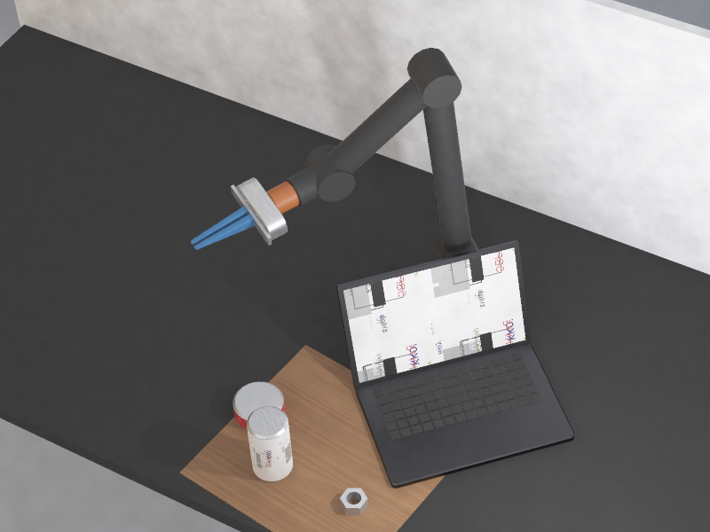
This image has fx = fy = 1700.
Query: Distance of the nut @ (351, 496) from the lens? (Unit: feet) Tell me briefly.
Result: Estimated at 9.0 feet.
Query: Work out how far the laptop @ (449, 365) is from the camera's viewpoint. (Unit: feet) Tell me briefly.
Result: 9.5 feet, roughly.
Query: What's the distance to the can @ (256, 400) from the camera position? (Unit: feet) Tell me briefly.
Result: Depth: 9.3 feet.
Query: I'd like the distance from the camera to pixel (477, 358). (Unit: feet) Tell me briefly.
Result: It's 9.6 feet away.
